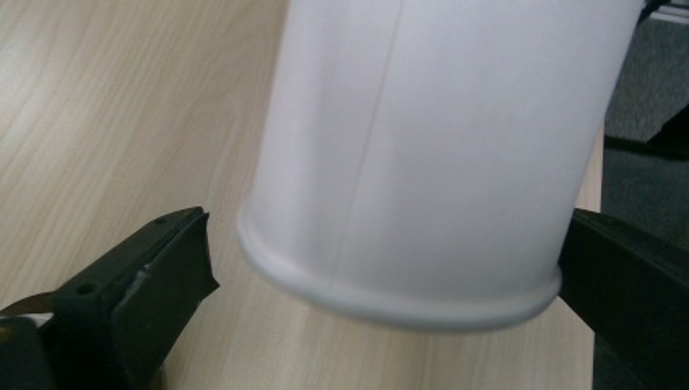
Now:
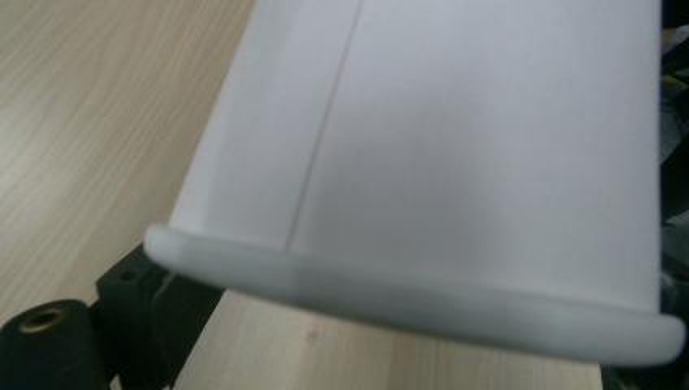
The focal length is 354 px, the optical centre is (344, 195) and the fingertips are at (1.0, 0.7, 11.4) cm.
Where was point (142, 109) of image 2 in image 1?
[147, 38]
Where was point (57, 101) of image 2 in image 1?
[60, 29]
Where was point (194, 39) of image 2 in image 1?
out of view
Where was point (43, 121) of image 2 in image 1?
[49, 51]
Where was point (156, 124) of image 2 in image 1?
[163, 54]
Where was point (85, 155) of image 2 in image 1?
[96, 89]
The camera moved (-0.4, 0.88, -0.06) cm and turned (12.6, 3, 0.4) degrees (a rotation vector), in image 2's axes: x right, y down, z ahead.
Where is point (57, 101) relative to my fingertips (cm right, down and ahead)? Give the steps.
In image 1: (60, 29)
Lens distortion: small
Corrected for the turn = (60, 29) rotated by (-12.6, -3, -0.4) degrees = (50, 113)
Parallax in y = 113 − 101 = 12 px
Pixels from centre = 113 − 195 = -82 px
Depth = (focal length × move down − pixels from centre × move ahead) ÷ parallax = (354 × 0.88 − (-82) × (-0.06)) ÷ 12 = (311.52 − 4.92) ÷ 12 = 306.6 ÷ 12 = 25.6 cm
Right of the camera ≈ -21.0 cm
Down from the camera ≈ -6.9 cm
Offset = (right, down, depth) − fingertips = (-21.0, -6.9, 25.6) − (1.0, 0.7, 11.4) = (-22.0, -7.6, 14.2) cm
Between the fingers? no
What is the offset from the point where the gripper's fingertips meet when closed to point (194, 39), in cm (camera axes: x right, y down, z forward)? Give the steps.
In image 1: out of view, so can't triangulate
Depth ≈ 29.2 cm
Right of the camera ≈ -12.6 cm
Down from the camera ≈ -13.0 cm
Offset = (right, down, depth) − fingertips = (-12.6, -13.0, 29.2) − (1.0, 0.7, 11.4) = (-13.6, -13.7, 17.8) cm
Between the fingers? no
